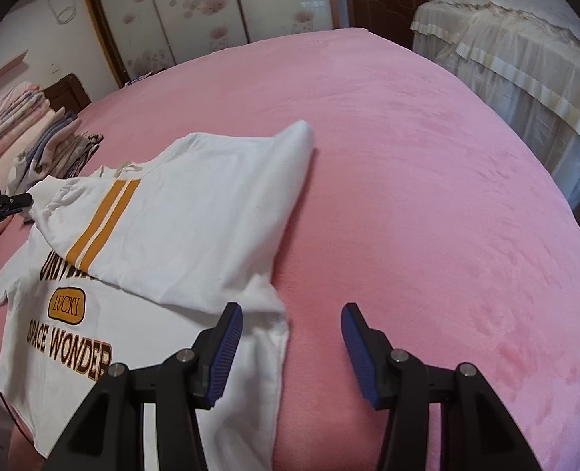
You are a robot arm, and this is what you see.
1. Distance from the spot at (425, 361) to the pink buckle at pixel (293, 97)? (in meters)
No pink buckle in this image
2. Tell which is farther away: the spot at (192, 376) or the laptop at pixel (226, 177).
Not in view
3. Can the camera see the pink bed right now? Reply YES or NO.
YES
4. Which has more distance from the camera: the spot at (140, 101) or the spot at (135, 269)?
The spot at (140, 101)
